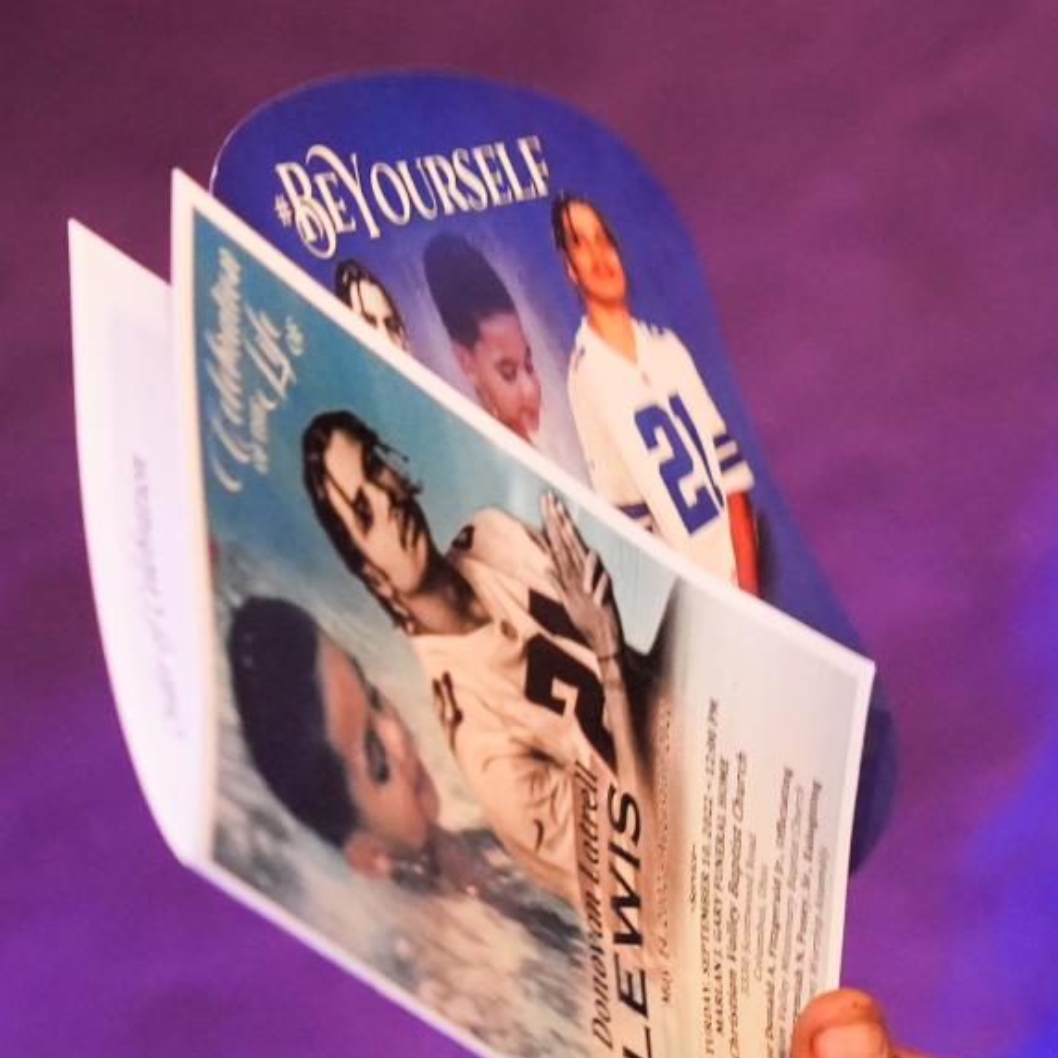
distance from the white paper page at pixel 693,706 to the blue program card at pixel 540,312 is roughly nine centimetres
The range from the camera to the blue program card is fifty-nine centimetres.
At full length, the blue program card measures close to nineteen centimetres.
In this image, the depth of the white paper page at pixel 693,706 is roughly fifty-seven centimetres.
